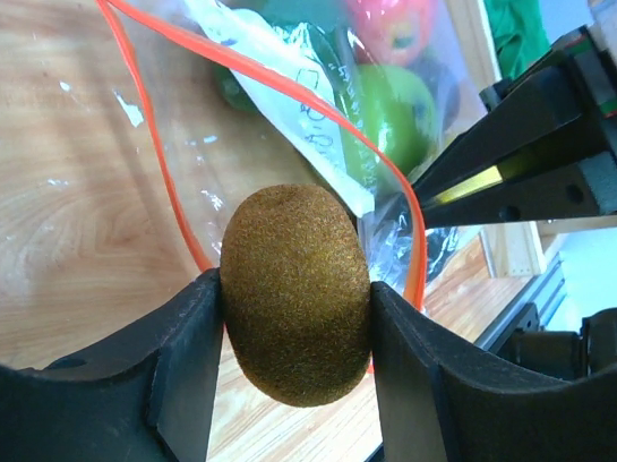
If this photo were mirrored left-to-right, would the brown kiwi appear on the left or right of the green fruit near (390, 116)?
Answer: Right.
If the only one of the brown kiwi and the green fruit near (390, 116) left unmoved is the one nearest the lens, is the green fruit near (390, 116) left unmoved?
Answer: No.
Suppose you tipped the photo onto its side so its top edge faced right. Which of the brown kiwi or the red apple would sit nearer the left edge?
Answer: The brown kiwi.
Would an on-camera flash light the green fruit near (390, 116) more strongly than the brown kiwi?
Answer: No.
Measuring horizontal pixel position from the image's left edge, is the brown kiwi nearer to that edge than the red apple?
Answer: Yes.
